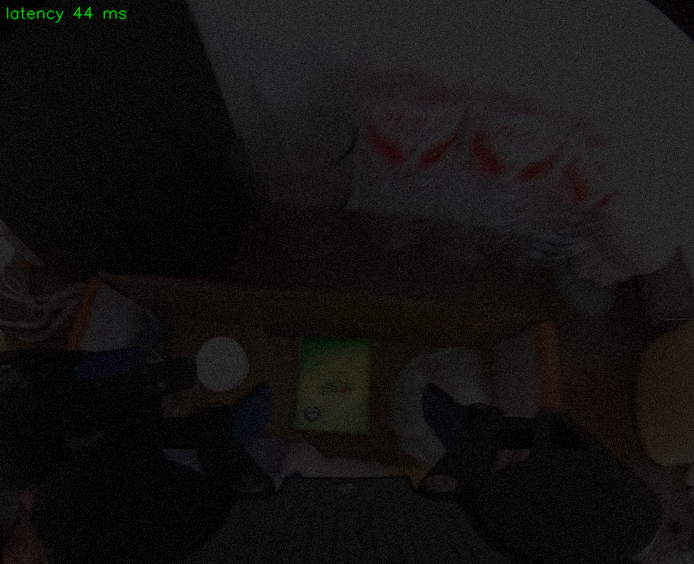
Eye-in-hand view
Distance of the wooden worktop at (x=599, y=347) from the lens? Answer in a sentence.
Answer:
Relative to the camera, the wooden worktop at (x=599, y=347) sits at a depth of 9.3 inches.
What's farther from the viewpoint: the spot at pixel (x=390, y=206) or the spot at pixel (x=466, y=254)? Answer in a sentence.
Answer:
Comparing how far the spot at pixel (x=390, y=206) and the spot at pixel (x=466, y=254) are from the camera, the farther is the spot at pixel (x=466, y=254).
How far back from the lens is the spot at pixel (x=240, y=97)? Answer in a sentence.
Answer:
Measured from the camera, the spot at pixel (x=240, y=97) is 7.8 inches away.
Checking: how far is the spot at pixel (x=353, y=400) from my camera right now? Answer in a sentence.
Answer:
The spot at pixel (x=353, y=400) lies at roughly 8.3 inches from the camera.
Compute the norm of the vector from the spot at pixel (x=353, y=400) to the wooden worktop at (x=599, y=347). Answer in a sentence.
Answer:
As the crow flies, the spot at pixel (x=353, y=400) to the wooden worktop at (x=599, y=347) is 9.3 inches.
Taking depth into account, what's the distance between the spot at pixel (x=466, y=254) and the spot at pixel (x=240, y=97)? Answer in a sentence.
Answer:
The distance separating the spot at pixel (x=466, y=254) and the spot at pixel (x=240, y=97) is roughly 8.9 inches.
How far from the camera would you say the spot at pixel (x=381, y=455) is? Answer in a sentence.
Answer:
The image puts the spot at pixel (x=381, y=455) at a depth of 8.4 inches.
